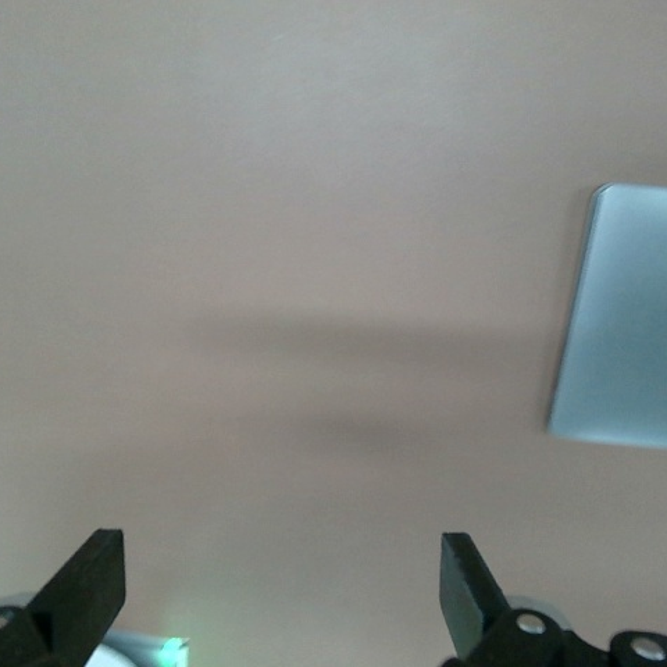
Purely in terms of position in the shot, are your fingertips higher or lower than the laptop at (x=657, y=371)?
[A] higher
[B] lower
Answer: [B] lower
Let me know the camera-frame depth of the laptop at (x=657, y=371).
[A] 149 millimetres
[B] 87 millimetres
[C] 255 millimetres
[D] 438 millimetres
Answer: [D] 438 millimetres
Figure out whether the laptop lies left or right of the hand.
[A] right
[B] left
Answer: [A] right
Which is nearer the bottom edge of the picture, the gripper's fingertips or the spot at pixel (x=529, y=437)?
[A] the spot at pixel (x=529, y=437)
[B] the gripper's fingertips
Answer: [B] the gripper's fingertips
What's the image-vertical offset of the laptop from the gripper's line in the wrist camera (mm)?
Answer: Up by 12 millimetres
